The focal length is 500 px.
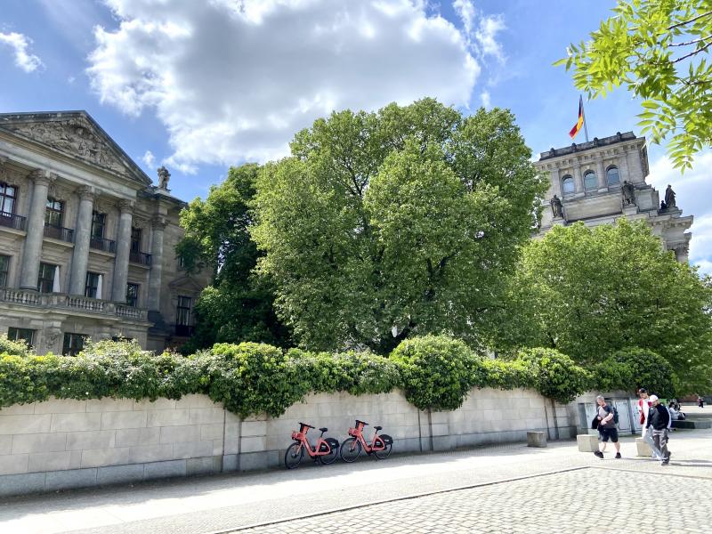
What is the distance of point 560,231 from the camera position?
3638 centimetres

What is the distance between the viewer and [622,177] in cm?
6962

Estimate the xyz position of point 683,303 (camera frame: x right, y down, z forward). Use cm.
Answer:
(2068, 234, 3188)

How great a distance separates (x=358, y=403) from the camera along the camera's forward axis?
16.6 metres

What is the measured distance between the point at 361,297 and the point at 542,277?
654 inches

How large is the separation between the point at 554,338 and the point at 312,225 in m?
18.6

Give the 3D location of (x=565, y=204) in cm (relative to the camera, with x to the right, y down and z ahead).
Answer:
(2994, -896, 7200)

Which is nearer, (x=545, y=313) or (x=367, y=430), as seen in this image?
(x=367, y=430)

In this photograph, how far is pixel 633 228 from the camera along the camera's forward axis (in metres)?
35.8

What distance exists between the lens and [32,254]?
33281 millimetres

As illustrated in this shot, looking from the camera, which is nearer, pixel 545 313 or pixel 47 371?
pixel 47 371

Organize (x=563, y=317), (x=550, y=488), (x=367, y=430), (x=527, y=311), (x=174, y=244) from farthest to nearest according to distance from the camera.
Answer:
(x=174, y=244) → (x=563, y=317) → (x=527, y=311) → (x=367, y=430) → (x=550, y=488)

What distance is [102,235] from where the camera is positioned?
40281 millimetres

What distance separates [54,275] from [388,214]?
1041 inches

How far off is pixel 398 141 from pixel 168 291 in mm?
25751

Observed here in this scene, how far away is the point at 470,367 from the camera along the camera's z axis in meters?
18.9

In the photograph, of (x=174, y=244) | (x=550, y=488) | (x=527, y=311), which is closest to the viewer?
(x=550, y=488)

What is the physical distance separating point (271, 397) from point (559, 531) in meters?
8.29

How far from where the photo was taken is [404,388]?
17.7m

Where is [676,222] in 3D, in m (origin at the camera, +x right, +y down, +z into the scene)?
(40.94, -5.73, 64.31)

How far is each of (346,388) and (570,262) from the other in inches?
906

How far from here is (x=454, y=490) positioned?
10.8 meters

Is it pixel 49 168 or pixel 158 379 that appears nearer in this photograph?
pixel 158 379
